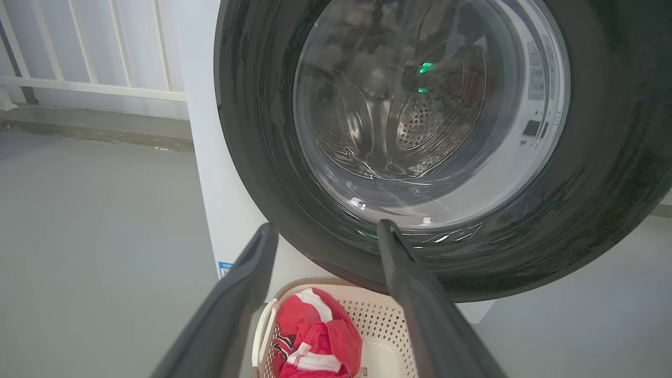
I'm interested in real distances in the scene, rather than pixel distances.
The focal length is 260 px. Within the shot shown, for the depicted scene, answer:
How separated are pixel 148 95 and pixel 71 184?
44.0 cm

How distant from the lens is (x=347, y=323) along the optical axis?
1.558ft

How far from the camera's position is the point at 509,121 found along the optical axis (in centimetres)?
35.0

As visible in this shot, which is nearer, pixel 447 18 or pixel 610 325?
pixel 447 18

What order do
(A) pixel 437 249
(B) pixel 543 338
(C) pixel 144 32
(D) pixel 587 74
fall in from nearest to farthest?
(D) pixel 587 74 < (A) pixel 437 249 < (B) pixel 543 338 < (C) pixel 144 32

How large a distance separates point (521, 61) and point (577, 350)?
2.056 ft

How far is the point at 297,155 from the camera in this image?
1.197 ft

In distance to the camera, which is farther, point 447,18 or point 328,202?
point 328,202

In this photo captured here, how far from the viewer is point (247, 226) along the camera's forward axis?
1.435 ft

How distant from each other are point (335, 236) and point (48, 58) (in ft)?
4.74

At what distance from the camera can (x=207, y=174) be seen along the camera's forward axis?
39.5 centimetres

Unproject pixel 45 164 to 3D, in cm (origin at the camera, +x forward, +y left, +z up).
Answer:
(91.5, 106.2, 7.0)

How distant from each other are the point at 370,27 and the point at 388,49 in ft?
0.12

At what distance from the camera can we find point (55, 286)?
0.53 meters

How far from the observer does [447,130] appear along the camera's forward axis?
376 millimetres

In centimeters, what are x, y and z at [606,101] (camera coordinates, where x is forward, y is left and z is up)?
(26.2, -28.4, 8.6)

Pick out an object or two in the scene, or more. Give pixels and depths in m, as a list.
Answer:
- white railing (121,52): 0.971 m

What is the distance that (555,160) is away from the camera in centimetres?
30.9
